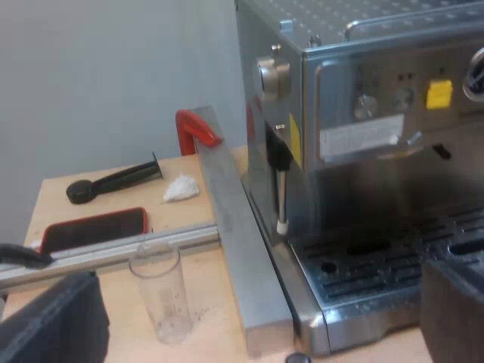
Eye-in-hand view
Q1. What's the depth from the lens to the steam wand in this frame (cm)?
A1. 50.1 cm

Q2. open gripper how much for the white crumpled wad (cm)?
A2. 4.9 cm

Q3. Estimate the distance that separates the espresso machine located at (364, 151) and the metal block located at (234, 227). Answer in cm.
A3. 25.8 cm

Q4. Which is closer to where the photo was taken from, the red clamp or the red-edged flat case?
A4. The red-edged flat case

